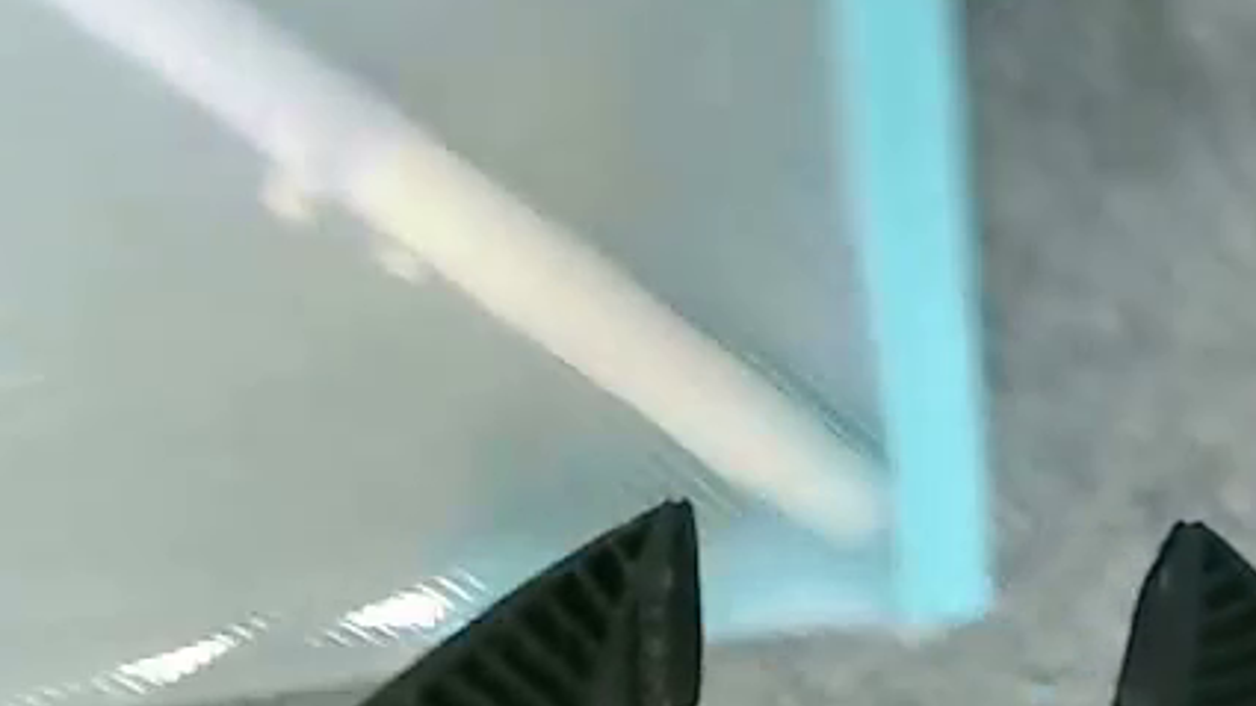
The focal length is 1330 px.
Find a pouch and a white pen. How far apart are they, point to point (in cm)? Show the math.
Pouch: at (882, 75), depth: about 14.9 cm
White pen: at (421, 196), depth: about 15.1 cm
Offset across the image: about 5.4 cm
Depth offset = 15.1 - 14.9 = 0.2 cm
Straight-line distance = sqrt(offset across the image^2 + depth offset^2) = sqrt(5.4^2 + 0.2^2) = 5.4 cm
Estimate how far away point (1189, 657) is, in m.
0.11
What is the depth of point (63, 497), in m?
0.16
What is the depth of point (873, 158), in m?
0.15
